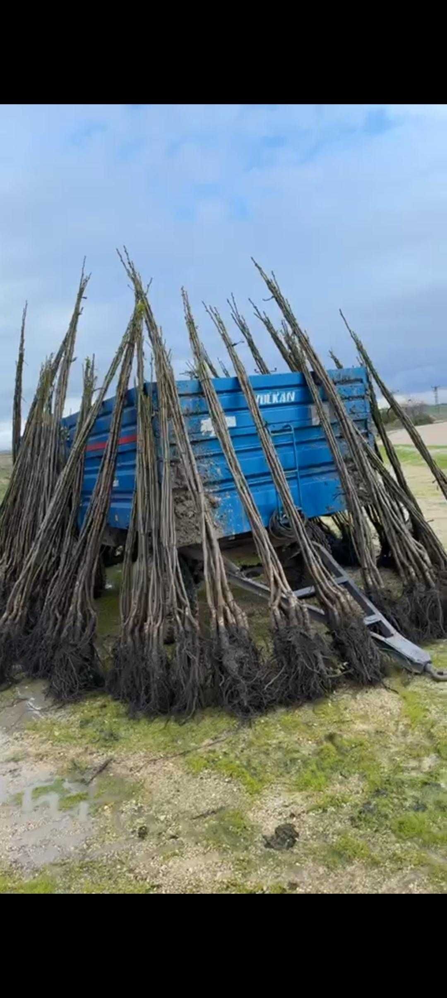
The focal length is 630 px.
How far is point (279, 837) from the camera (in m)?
2.41
